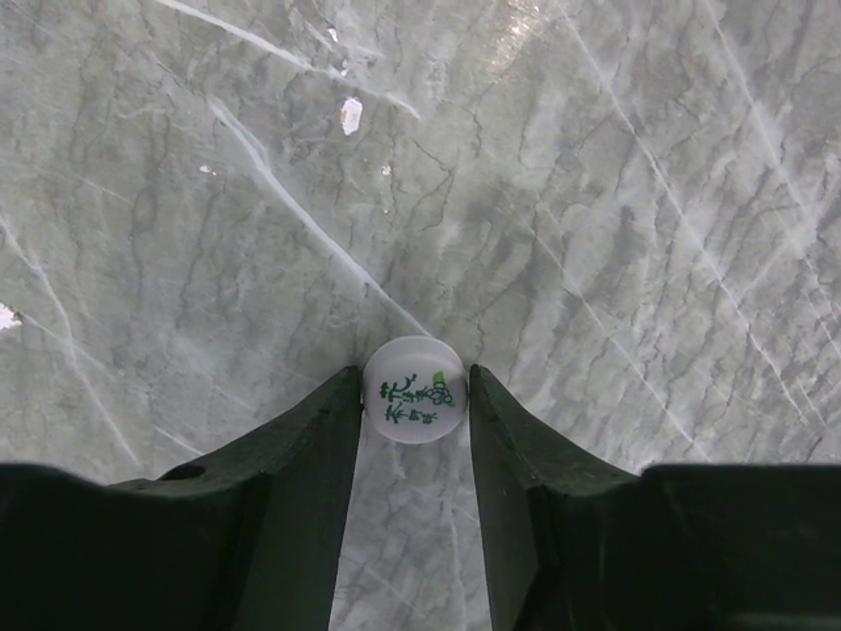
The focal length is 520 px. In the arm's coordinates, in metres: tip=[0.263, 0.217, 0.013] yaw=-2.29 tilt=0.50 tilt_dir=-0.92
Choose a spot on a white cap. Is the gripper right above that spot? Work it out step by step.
White cap: at (413, 377)
Going straight down, the gripper lands at: (411, 376)
Offset right in the picture ≈ -0.001 m
Offset up in the picture ≈ 0.002 m
Picture right, in the arm's axes = (cos(yaw), sin(yaw)) = (cos(-2.29), sin(-2.29)) = (-0.659, -0.752)
Picture up, in the arm's axes = (-sin(yaw), cos(yaw)) = (0.752, -0.659)
Move = offset right × picture right + offset up × picture up = -0.001 × (-0.659, -0.752) + 0.002 × (0.752, -0.659) = (0.002, -0.001) m
Goal = tip + move = (0.263, 0.217) + (0.002, -0.001) = (0.265, 0.216) m
Length of the move = √(0.002² + (-0.001)²) = 0.002 m
Lined up (within 0.02 m)? 0.002 < 0.02, so yes
